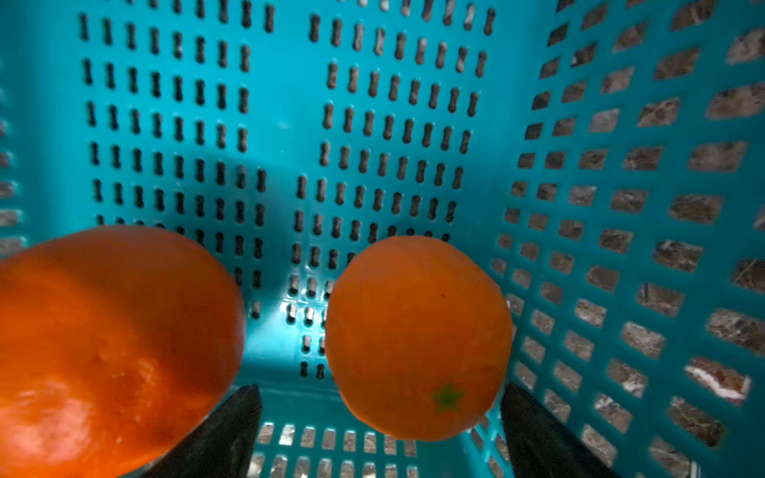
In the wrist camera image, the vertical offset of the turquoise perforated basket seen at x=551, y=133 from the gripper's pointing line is 0.077 metres up.
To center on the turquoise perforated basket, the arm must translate right.
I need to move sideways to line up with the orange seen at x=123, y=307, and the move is 0.079 metres to the left.
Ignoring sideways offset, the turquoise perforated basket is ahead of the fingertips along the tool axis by 0.054 metres.
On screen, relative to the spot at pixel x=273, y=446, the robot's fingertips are higher.
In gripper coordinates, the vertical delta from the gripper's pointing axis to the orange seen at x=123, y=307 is 0.035 metres up.
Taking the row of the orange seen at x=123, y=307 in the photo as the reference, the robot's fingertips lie below it.
